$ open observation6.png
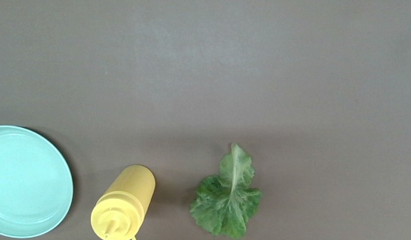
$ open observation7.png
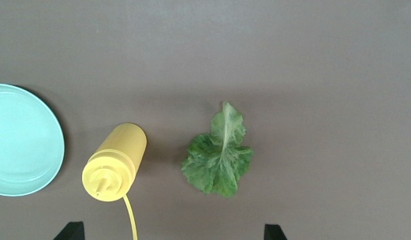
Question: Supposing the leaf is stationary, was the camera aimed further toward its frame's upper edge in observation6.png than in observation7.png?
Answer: yes

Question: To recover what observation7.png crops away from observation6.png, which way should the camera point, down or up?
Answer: up

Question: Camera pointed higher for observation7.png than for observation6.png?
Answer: no

